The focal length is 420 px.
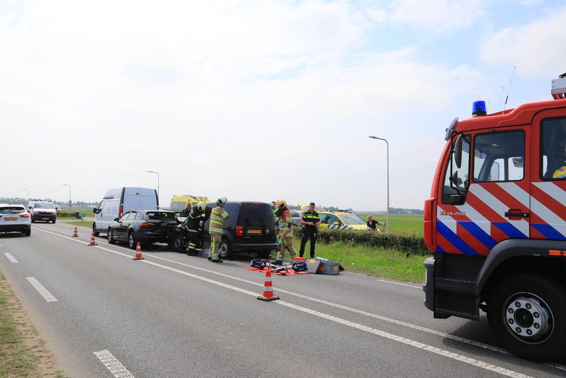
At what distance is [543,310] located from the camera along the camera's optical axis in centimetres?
451

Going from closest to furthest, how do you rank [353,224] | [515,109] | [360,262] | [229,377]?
[229,377] → [515,109] → [360,262] → [353,224]

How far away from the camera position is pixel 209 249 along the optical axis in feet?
48.3

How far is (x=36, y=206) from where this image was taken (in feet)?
136

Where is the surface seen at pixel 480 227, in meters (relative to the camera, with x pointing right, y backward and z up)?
(2.37, -5.05, -0.46)

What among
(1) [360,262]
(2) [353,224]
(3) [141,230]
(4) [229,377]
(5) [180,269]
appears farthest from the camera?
(2) [353,224]

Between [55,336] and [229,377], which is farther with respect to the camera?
[55,336]

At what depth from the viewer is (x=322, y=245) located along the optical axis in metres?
17.4

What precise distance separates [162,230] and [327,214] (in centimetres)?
796

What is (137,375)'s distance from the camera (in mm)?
4082

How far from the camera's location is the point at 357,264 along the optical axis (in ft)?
41.3

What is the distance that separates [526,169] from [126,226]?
15276 millimetres

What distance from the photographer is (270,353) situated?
470 cm

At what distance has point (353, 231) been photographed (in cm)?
1678

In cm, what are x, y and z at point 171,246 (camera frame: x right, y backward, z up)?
(-441, -1661, -227)

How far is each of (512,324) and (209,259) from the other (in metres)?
9.79

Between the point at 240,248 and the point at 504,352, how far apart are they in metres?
9.32

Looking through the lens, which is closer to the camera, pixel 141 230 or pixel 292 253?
pixel 292 253

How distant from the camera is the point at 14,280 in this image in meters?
9.09

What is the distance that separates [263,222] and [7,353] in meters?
9.54

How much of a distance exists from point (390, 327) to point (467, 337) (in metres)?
0.96

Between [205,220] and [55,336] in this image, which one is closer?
[55,336]

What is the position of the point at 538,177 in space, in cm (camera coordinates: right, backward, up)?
(285, -470, 13)
